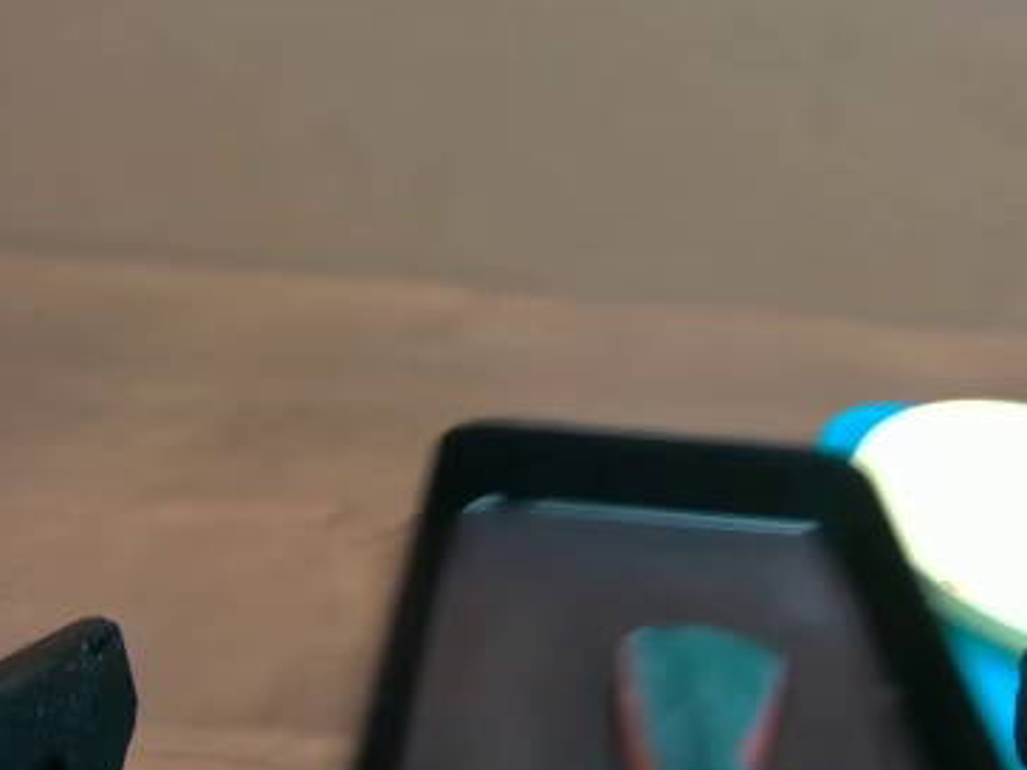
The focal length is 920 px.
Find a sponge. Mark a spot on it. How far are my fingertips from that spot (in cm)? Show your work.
Where the fingertips would meet: pixel (569, 669), depth ≈ 9.5 cm
Sponge: pixel (703, 681), depth ≈ 29.8 cm
Forward = object depth − fingertip depth = 29.8 − 9.5 = 20.3 cm
Right of the fingertips ≈ 4.2 cm
Down from the fingertips ≈ 7.5 cm
Straight-line distance = √(forward² + right² + down²) = √(20.3² + 4.2² + 7.5²) = 22.0 cm
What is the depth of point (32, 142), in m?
0.593
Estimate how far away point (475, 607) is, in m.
0.347
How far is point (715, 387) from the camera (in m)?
0.530
